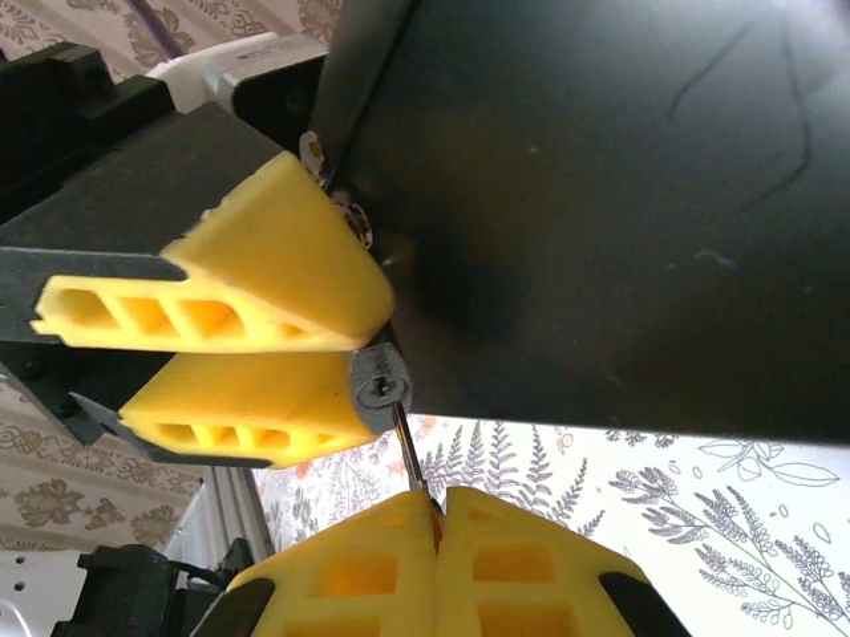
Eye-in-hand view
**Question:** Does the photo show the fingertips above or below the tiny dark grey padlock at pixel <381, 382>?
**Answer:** below

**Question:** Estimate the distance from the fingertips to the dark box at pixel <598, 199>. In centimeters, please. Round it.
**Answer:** 6 cm

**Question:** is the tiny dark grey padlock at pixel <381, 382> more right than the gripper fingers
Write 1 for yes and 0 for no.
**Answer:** 0

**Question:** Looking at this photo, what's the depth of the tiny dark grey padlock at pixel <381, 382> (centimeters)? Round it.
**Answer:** 11 cm

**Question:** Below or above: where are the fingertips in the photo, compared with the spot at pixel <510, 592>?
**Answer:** above

